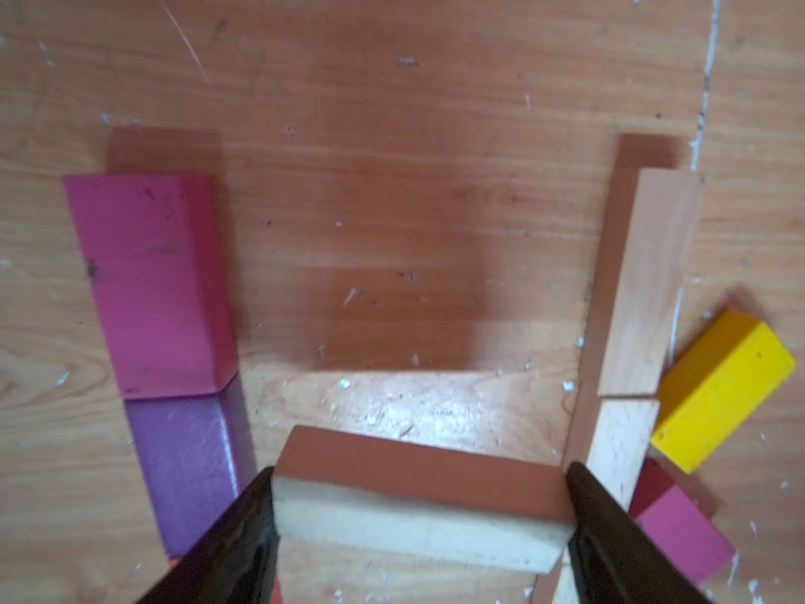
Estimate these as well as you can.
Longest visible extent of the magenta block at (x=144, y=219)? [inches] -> Looks like 2.4 inches.
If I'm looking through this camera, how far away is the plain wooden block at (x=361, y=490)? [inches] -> That's 3.0 inches.
